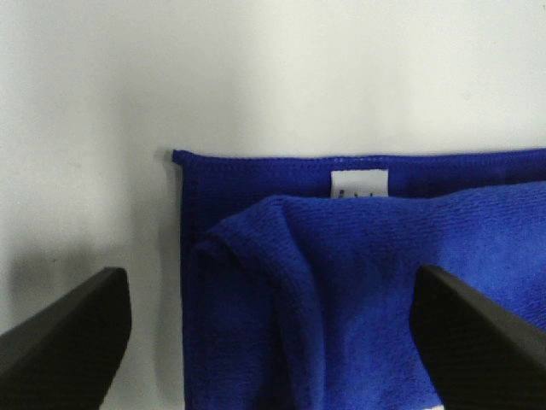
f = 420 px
| range to the towel at <342, 281> from gripper tips (inches) | 1 |
